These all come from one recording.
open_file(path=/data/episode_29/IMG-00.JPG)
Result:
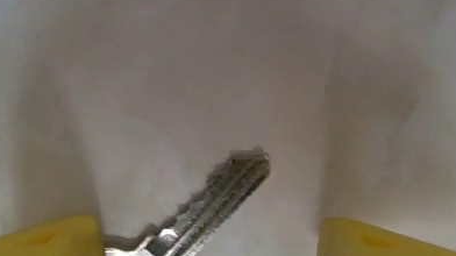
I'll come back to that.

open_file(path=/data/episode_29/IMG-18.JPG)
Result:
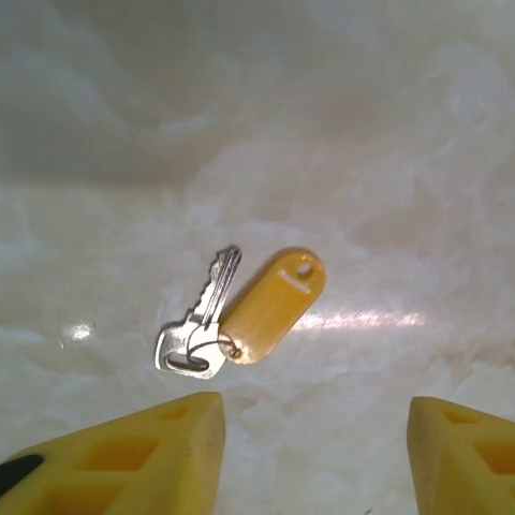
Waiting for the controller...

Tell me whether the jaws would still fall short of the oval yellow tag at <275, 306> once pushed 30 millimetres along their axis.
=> Yes.
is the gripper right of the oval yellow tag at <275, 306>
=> Yes.
